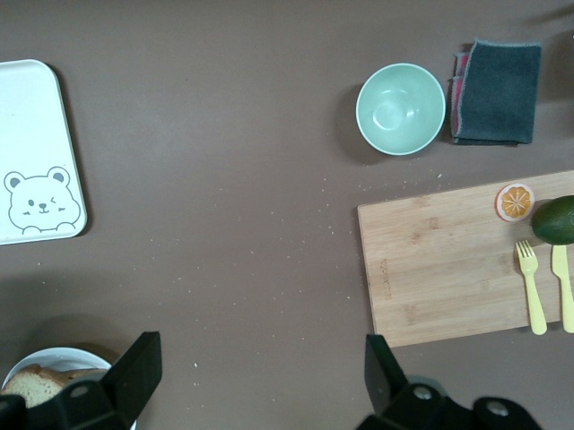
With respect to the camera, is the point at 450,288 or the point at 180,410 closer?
the point at 450,288

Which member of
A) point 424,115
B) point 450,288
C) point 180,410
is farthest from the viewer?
point 180,410

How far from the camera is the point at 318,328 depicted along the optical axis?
1.877ft

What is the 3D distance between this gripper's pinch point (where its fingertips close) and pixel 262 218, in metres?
0.386

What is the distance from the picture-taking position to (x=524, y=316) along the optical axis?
1.800 ft

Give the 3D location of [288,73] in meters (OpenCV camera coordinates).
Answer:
(-0.001, -0.210, 0.509)

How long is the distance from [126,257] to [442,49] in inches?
22.79

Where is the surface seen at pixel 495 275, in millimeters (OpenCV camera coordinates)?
(323, 92, 538)

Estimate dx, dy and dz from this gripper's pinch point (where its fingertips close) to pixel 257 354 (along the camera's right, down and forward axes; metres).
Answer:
(-0.042, 0.172, 0.418)

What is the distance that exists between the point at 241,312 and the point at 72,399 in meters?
0.482

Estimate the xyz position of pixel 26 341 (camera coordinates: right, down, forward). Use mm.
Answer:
(-449, 215, 588)

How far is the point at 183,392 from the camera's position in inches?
23.52

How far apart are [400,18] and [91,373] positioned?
74.1cm

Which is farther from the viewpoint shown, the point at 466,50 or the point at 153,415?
the point at 153,415

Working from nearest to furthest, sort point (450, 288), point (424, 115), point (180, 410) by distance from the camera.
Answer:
point (424, 115)
point (450, 288)
point (180, 410)

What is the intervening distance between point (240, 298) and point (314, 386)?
0.199 m

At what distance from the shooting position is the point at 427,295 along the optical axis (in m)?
0.545

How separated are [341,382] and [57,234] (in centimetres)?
52.6

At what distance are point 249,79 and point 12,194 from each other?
417 mm

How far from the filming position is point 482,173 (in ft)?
1.729

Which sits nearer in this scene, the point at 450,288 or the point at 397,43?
the point at 397,43

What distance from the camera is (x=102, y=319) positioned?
57.8 cm

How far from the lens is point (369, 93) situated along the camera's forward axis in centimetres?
48.1

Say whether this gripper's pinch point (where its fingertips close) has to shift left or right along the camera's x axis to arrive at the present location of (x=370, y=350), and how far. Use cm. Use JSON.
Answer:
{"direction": "right", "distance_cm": 4.3}

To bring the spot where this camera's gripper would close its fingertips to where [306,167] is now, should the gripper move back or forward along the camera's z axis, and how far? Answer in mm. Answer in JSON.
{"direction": "forward", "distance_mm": 367}

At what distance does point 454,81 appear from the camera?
500 millimetres

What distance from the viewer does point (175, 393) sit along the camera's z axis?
598mm
